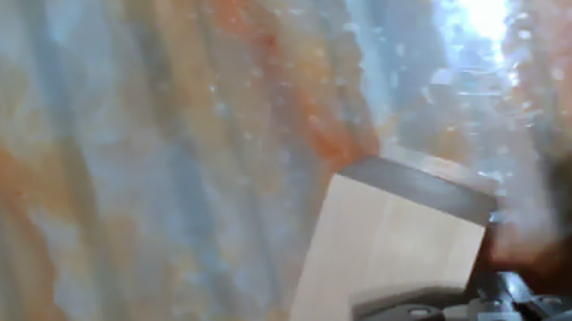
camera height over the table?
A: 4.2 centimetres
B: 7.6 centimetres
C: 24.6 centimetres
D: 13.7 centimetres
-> C: 24.6 centimetres
